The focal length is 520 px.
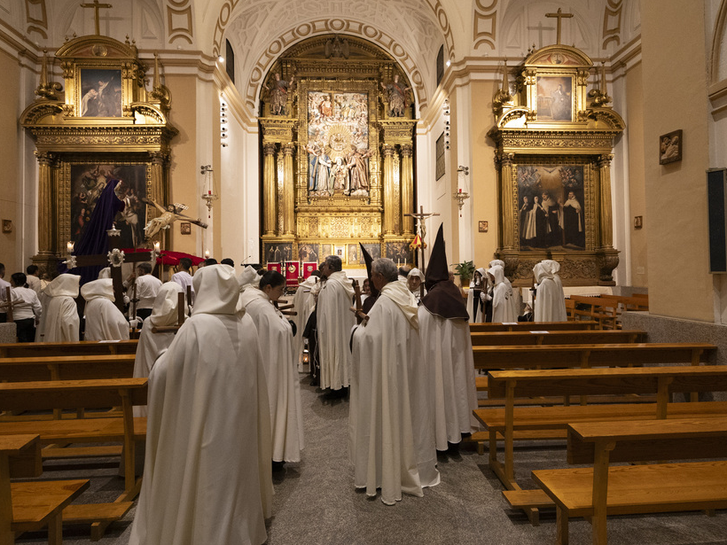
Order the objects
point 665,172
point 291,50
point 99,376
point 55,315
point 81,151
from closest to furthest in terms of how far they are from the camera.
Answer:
point 99,376 → point 665,172 → point 55,315 → point 81,151 → point 291,50

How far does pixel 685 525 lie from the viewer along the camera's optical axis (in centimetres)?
314

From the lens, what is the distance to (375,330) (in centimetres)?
356

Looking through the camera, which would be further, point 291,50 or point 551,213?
point 291,50

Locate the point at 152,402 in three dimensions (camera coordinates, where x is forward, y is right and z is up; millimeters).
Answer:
(2445, -979, -605)

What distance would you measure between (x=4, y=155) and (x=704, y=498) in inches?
539

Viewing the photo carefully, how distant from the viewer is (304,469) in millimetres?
4181

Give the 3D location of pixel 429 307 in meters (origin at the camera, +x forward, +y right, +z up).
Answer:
(4.27, 0.55, -0.29)

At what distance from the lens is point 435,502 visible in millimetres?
3469

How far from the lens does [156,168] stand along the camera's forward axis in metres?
12.0

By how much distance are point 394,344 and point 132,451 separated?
6.46 feet

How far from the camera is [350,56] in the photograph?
19018 millimetres

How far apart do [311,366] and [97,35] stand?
9861 millimetres

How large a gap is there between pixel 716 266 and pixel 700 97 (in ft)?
5.18

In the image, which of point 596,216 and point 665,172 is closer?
point 665,172

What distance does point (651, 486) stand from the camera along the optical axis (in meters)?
2.48

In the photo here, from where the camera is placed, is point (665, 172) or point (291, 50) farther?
point (291, 50)

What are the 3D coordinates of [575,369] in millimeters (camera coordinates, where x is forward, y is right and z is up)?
(3467, 1424, -651)

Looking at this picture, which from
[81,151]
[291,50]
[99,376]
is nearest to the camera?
[99,376]

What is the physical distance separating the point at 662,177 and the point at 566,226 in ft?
26.5

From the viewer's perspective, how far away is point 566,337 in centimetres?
558

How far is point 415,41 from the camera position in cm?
1699

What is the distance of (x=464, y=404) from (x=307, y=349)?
5.70 meters
